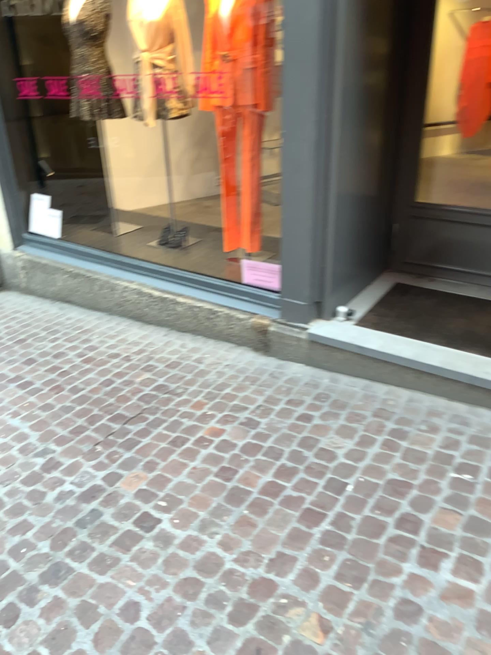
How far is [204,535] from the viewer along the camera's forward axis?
79.1 inches

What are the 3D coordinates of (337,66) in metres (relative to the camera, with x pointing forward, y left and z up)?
(2.57, -0.44, 1.21)

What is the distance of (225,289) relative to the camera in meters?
3.36

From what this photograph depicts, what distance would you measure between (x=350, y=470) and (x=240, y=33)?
246 cm

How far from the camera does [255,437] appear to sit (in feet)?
8.24

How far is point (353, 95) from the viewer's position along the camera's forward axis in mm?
2754

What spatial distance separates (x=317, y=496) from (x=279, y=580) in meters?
0.42

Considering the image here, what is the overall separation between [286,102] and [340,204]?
64 cm

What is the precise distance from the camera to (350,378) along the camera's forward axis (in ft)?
9.36

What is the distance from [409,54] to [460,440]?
220 cm

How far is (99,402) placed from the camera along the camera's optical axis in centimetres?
292

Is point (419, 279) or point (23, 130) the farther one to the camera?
point (23, 130)

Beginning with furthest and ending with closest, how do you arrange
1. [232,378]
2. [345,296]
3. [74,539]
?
[345,296] > [232,378] > [74,539]

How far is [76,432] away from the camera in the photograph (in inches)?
105

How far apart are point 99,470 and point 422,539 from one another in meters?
1.36

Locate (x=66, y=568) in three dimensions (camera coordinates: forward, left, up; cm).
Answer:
(192, 63, -88)

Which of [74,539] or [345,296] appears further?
[345,296]

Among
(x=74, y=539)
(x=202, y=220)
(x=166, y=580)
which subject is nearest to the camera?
(x=166, y=580)

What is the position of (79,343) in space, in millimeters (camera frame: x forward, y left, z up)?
(3600, 1099, -150)

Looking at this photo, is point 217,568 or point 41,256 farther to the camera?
point 41,256

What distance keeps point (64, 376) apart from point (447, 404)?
84.0 inches

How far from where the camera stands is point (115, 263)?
12.9 ft

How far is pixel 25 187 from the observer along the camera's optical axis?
4.43 metres
